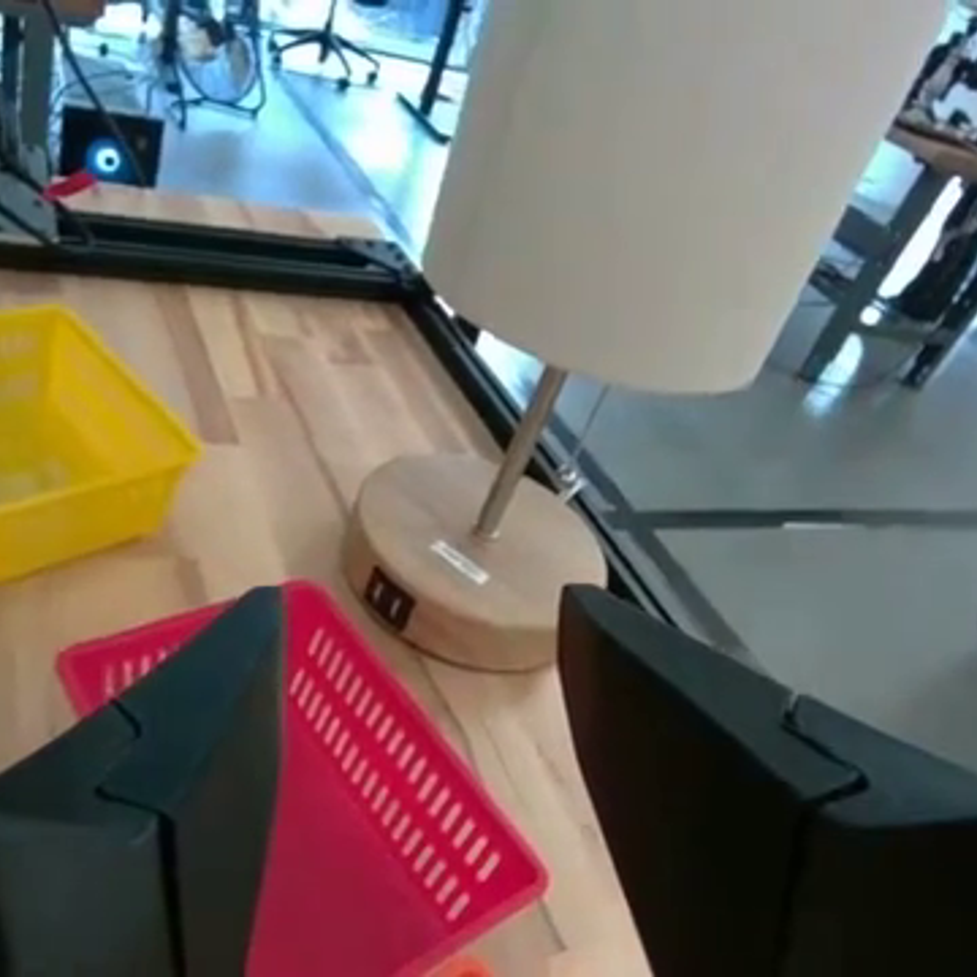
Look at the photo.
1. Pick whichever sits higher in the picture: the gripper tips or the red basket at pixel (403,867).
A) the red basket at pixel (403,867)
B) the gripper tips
B
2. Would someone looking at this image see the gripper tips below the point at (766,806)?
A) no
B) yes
A
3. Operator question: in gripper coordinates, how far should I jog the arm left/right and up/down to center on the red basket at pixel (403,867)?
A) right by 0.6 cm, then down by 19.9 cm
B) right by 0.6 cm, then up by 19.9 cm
A
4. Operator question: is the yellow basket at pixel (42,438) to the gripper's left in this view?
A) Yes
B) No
A
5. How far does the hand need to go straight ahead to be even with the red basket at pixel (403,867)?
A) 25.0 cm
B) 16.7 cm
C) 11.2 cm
B
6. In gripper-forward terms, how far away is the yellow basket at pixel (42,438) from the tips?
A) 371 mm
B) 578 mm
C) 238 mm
A
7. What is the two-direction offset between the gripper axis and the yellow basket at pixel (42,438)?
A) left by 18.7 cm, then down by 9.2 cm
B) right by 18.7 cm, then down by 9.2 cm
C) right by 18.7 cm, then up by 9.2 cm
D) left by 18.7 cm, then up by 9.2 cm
A
